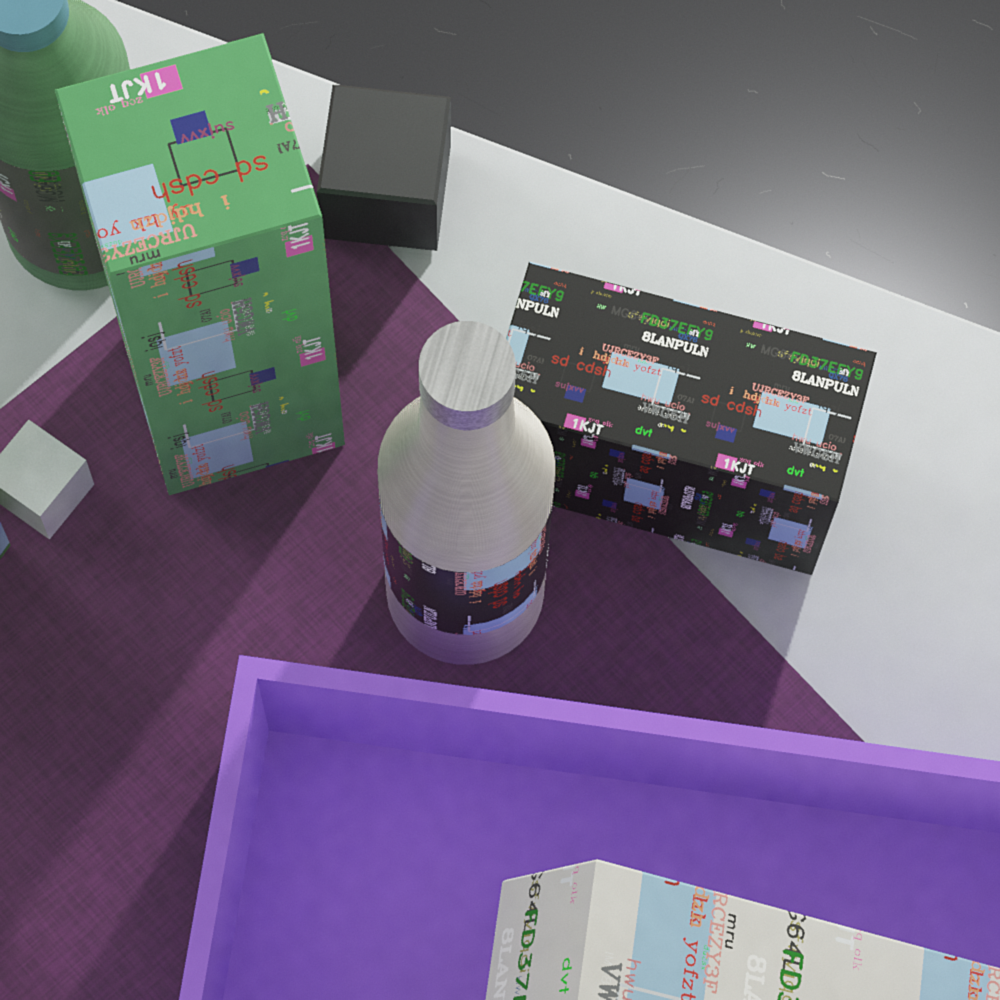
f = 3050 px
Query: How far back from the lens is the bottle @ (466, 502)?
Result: About 99.9 centimetres
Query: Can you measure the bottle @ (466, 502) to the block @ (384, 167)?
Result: About 21.3 centimetres
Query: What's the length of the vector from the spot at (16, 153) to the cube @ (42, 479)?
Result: About 12.9 centimetres
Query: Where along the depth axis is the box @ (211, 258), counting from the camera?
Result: About 98.0 centimetres
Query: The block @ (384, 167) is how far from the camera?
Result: About 116.6 centimetres
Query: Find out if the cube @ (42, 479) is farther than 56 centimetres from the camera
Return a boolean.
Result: True
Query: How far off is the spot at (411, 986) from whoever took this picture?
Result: About 110.7 centimetres
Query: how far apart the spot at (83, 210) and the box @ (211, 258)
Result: About 16.7 centimetres
